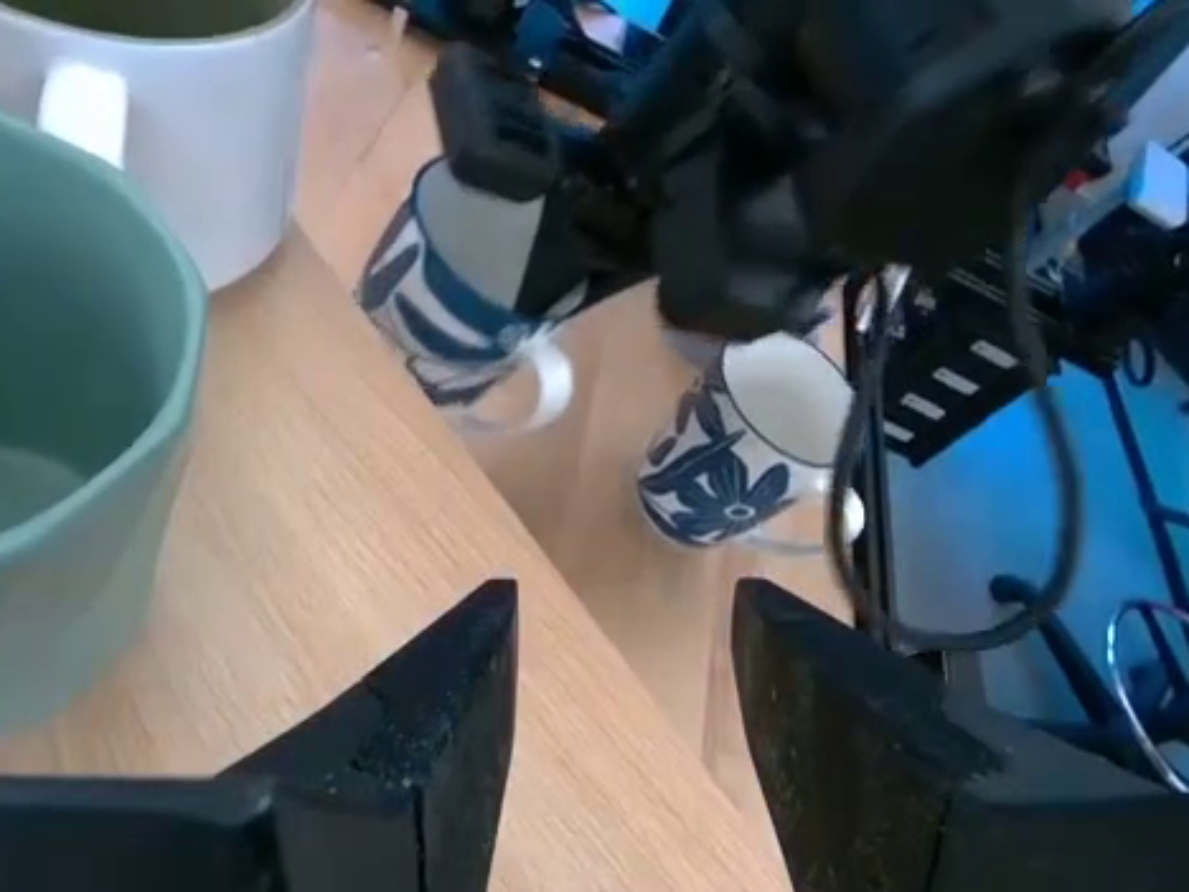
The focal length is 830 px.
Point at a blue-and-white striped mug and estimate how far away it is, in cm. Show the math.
Position in the image: (738, 456)
Edge pixels: (669, 426), (831, 459)
Size in pixels = √((831 - 669)² + (459 - 426)²) = 165 px
Physical size ≈ 8.1 cm
Distance = focal length × physical size / size in pixels = 830 × 8.1 / 165 = 40.7 cm
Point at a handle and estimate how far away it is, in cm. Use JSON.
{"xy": [85, 102], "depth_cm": 16.7}
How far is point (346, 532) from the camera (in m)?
0.246
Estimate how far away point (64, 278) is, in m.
0.153
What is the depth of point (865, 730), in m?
0.070
